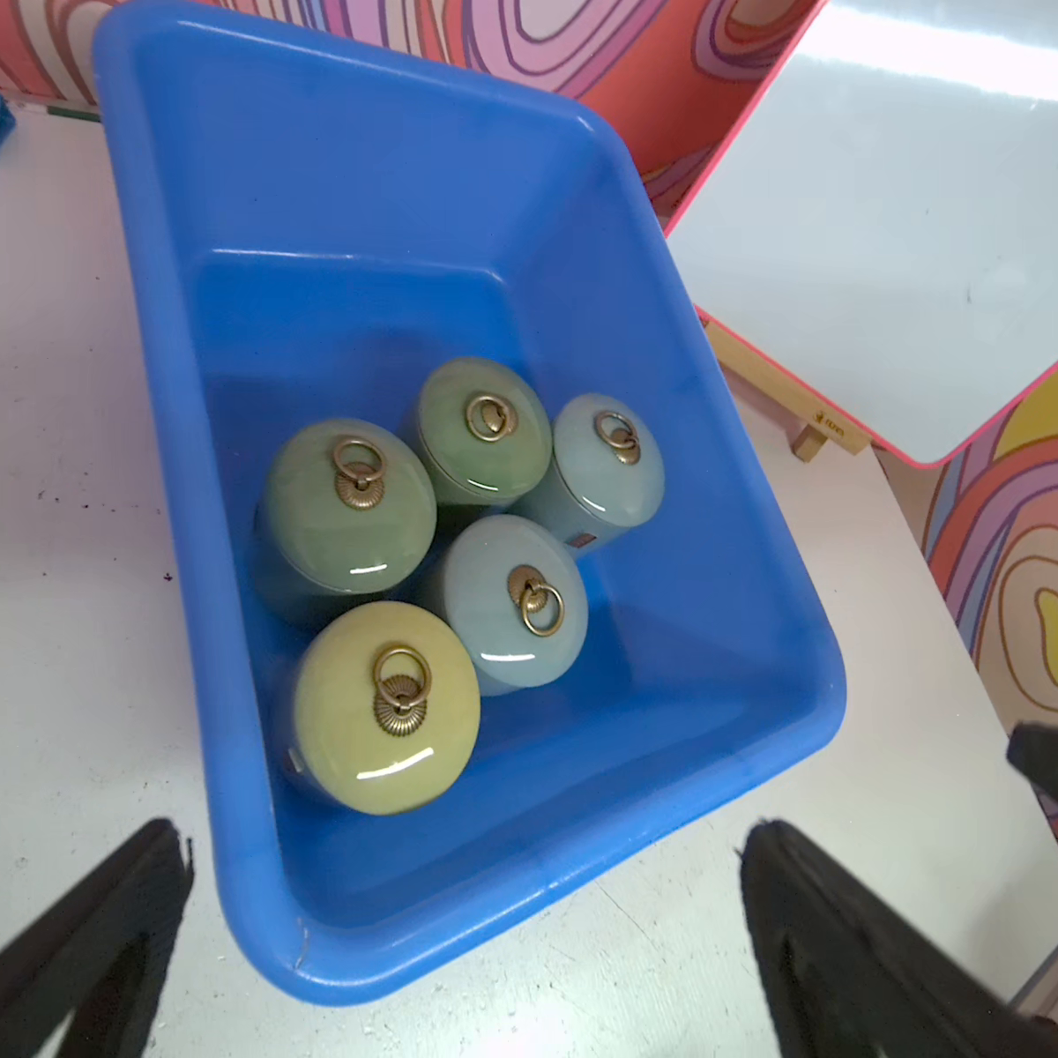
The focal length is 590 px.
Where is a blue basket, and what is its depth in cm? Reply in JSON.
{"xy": [385, 214], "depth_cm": 39.9}
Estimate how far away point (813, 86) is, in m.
0.41
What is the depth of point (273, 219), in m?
0.37
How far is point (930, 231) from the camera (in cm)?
44.8
